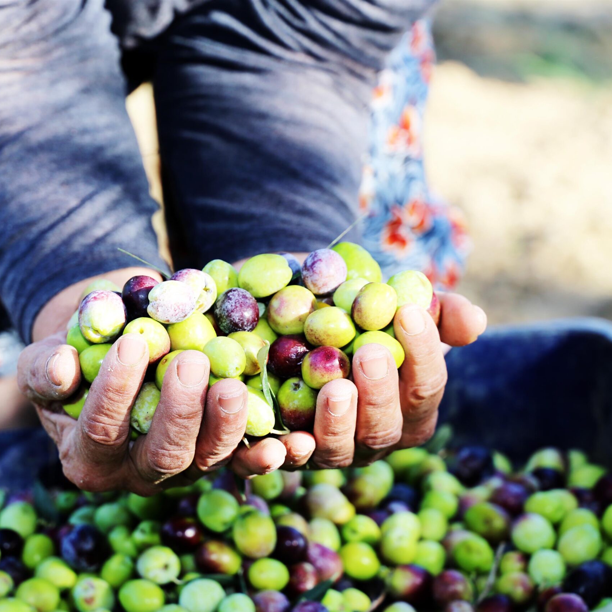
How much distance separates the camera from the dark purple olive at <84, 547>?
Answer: 23.7 in.
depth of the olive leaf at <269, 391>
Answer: 19.5 in.
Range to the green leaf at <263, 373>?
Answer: 19.1 in.
